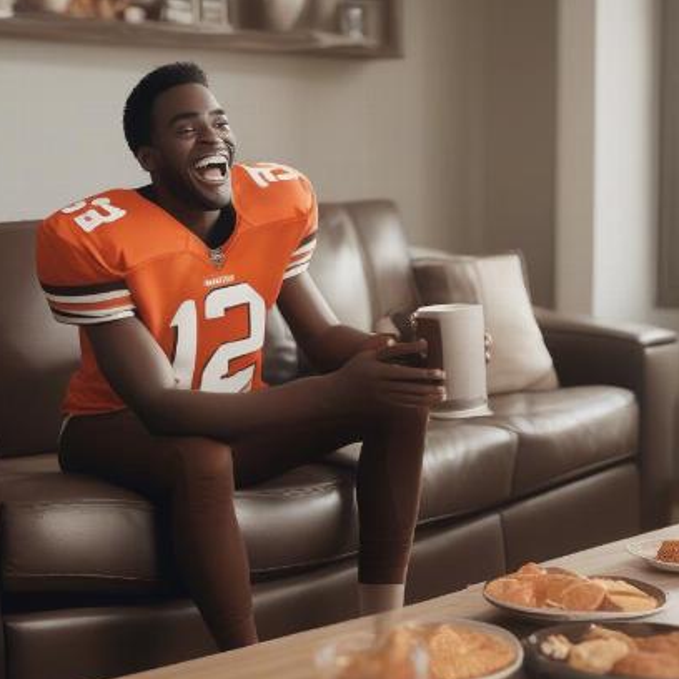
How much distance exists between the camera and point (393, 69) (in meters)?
4.40

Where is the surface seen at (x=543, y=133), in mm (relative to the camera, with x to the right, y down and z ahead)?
(707, -712, 4603)

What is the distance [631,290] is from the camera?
14.5 ft

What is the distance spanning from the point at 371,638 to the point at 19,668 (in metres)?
0.94

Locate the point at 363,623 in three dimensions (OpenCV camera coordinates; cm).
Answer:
(3, 36, 168)

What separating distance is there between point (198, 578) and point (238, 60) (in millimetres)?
2249

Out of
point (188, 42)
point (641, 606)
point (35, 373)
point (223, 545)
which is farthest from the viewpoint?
point (188, 42)

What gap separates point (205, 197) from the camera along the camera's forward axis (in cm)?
231

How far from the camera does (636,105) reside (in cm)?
437

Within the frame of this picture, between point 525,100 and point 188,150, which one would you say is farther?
point 525,100

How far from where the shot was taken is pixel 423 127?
454 cm

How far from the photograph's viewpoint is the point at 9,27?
3255 mm

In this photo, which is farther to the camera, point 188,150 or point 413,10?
point 413,10

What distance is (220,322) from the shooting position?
7.70 feet

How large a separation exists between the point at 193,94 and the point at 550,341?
1471 mm

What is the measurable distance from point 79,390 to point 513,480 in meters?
0.96

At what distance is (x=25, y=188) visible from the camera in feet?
11.5

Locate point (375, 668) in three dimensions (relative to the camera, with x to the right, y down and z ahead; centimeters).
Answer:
(3, 30, 119)

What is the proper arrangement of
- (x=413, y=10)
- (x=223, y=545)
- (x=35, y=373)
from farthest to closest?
(x=413, y=10), (x=35, y=373), (x=223, y=545)

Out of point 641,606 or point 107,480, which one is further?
point 107,480

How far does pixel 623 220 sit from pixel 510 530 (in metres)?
1.81

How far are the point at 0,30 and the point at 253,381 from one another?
1.34m

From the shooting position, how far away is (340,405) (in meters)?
2.15
